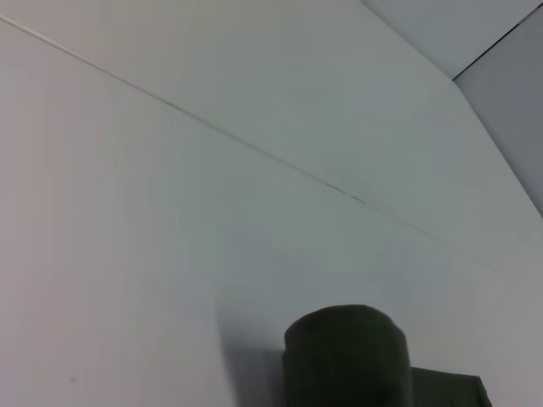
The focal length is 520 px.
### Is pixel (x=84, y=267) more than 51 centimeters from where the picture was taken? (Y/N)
N

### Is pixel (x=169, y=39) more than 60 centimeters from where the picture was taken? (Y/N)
N

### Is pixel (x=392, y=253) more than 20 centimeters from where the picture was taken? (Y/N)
Y

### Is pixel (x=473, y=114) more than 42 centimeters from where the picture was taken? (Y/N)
Y

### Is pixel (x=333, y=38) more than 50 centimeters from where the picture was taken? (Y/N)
Y

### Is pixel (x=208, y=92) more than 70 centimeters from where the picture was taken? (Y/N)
N

